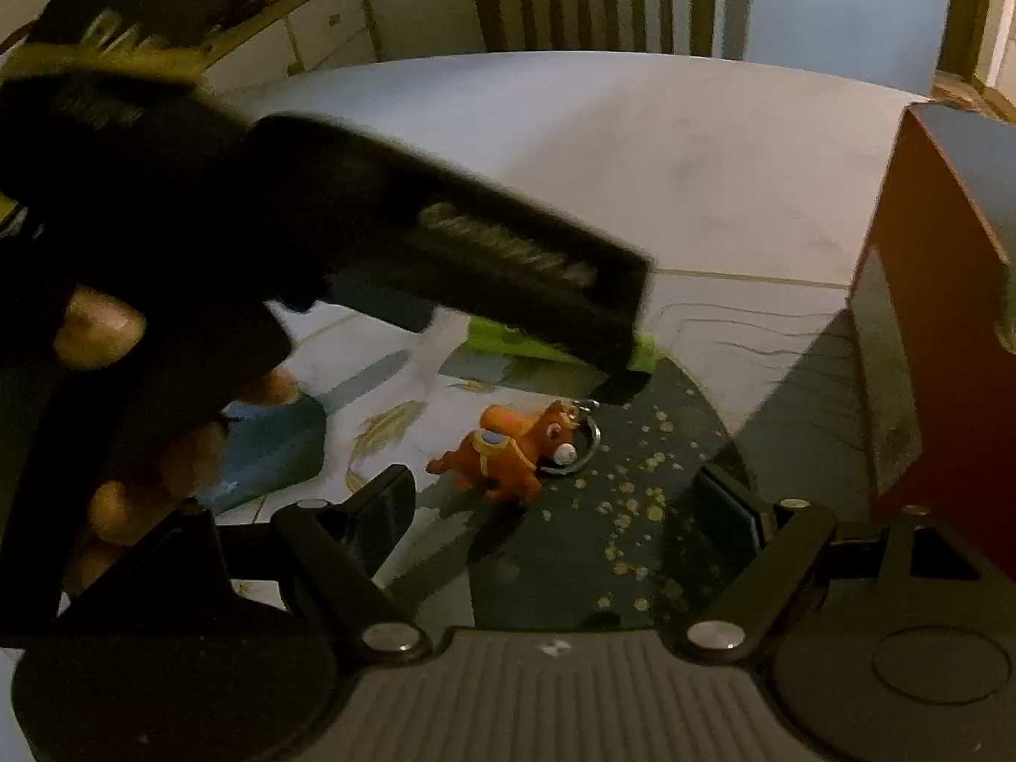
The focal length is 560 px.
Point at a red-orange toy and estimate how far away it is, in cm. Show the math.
Position in the image: (499, 454)
Opposite edges: (475, 487), (563, 403)
Apparent size = sqrt((563 - 475)^2 + (487 - 403)^2) = 122 px
Physical size: about 4.5 cm
Distance = focal length * physical size / apparent size = 560 * 4.5 / 122 = 20.7 cm
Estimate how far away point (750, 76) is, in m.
0.400
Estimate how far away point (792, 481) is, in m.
0.185
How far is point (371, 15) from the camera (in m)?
1.027
